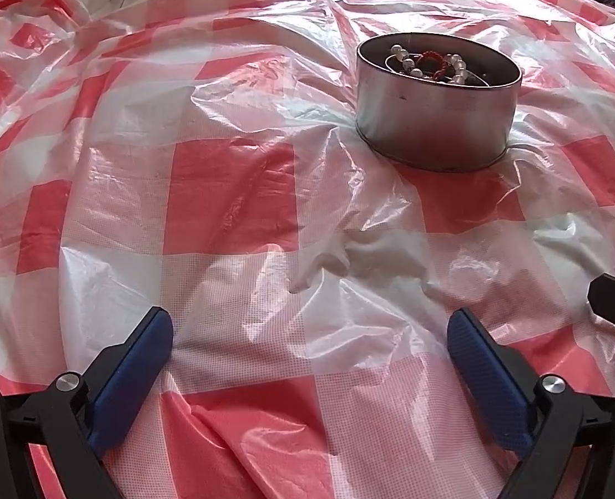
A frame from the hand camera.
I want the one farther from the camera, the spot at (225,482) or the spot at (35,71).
The spot at (35,71)
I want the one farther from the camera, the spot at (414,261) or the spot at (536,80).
The spot at (536,80)
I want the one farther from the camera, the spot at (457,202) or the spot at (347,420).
The spot at (457,202)
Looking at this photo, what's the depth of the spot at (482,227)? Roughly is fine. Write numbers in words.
Fourteen centimetres
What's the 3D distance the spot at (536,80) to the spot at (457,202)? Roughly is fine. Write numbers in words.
Sixteen centimetres
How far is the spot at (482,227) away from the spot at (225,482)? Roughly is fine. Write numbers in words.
Fourteen centimetres
